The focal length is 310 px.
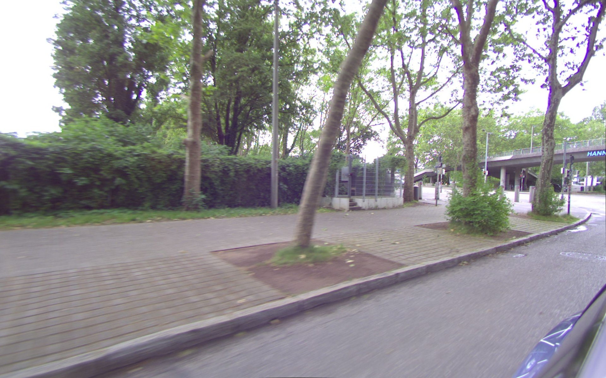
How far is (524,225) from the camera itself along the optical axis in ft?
37.4

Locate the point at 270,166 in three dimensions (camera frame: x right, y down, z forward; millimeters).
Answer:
(-1325, -839, 14478)

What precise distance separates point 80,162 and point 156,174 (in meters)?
2.31

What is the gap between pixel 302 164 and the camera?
1552cm

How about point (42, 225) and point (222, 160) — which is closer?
point (42, 225)

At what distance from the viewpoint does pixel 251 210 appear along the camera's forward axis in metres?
12.1

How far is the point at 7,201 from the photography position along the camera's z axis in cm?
968

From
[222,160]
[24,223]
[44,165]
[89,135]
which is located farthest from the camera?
[222,160]

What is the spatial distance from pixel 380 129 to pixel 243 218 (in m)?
31.4

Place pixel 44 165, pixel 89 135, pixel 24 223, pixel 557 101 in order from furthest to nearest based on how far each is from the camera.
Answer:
pixel 557 101
pixel 89 135
pixel 44 165
pixel 24 223

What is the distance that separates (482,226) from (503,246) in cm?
186

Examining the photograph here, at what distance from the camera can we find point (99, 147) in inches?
418

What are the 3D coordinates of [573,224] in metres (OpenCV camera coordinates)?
(10.79, 1.48, 12.29)

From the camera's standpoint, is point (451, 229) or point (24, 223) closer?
point (24, 223)

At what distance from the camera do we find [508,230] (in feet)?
32.9

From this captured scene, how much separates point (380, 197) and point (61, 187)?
13.4m

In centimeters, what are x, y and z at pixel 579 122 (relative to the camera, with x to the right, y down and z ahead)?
(6219, -1342, 6937)

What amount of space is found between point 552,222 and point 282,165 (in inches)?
446

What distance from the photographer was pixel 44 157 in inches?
380

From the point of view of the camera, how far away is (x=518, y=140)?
60.5 meters

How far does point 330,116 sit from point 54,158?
30.2 ft

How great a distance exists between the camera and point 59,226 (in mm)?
8162

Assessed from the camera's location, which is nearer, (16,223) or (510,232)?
(16,223)
